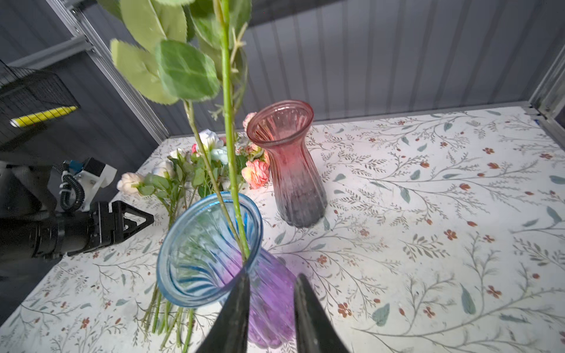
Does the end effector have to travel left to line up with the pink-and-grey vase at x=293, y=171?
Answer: nope
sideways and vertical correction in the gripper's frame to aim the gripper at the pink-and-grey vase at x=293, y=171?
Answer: 3.7 cm right, 5.1 cm down
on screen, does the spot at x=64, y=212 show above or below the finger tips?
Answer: above
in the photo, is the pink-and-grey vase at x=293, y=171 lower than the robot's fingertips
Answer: nope
